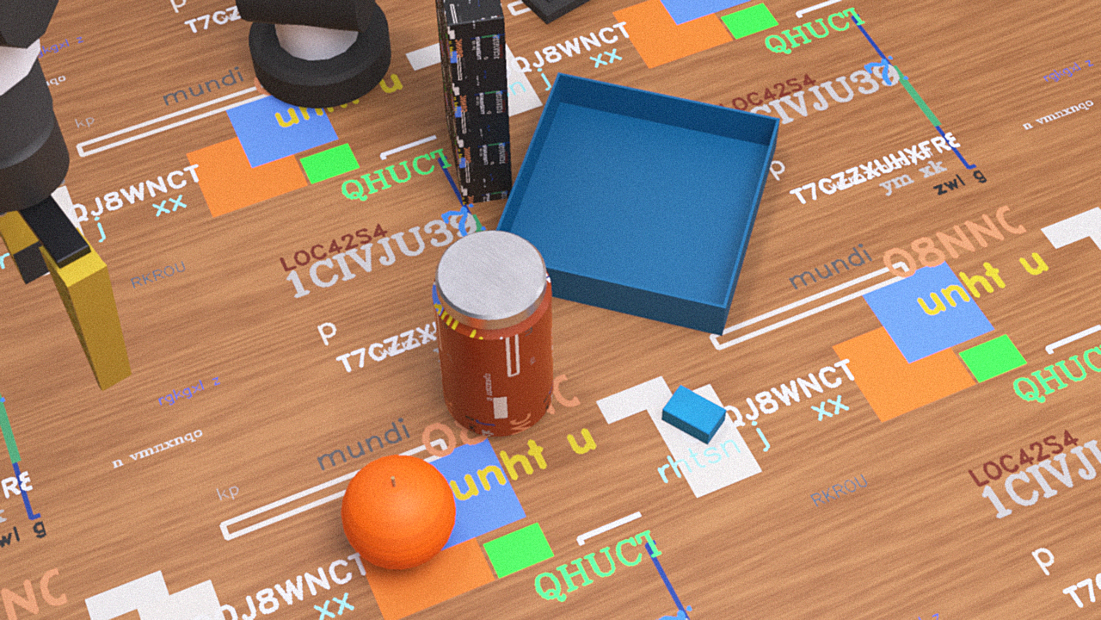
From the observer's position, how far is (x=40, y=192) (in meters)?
0.809

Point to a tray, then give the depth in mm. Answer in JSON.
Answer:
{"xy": [642, 200], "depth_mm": 1342}

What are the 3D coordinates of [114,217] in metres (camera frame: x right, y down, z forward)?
(-0.339, -0.072, 1.342)

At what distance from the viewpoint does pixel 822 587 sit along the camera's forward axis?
1.151m

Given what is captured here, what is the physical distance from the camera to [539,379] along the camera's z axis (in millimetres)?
1182

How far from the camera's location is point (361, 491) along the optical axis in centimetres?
112.3

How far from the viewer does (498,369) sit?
1146 millimetres

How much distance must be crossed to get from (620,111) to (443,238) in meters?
0.186

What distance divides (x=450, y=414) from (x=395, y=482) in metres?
0.127

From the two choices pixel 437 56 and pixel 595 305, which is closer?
pixel 595 305

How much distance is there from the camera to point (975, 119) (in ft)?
4.561

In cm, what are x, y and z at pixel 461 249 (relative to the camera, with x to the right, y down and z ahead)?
(-5.9, -4.0, 113.4)

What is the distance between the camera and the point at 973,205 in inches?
52.70

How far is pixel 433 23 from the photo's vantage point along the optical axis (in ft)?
4.788

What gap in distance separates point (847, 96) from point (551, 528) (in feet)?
1.521

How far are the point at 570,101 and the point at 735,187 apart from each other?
0.512ft

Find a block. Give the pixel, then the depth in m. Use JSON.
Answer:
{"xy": [693, 414], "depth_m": 1.212}

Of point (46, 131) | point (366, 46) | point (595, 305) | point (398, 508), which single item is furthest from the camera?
point (366, 46)

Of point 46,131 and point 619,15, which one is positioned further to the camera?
point 619,15
